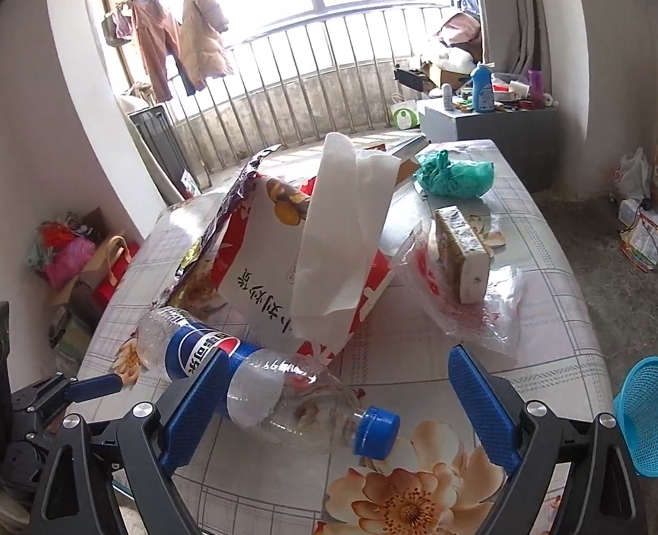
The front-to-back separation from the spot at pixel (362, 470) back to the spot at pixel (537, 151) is 77.6 cm.
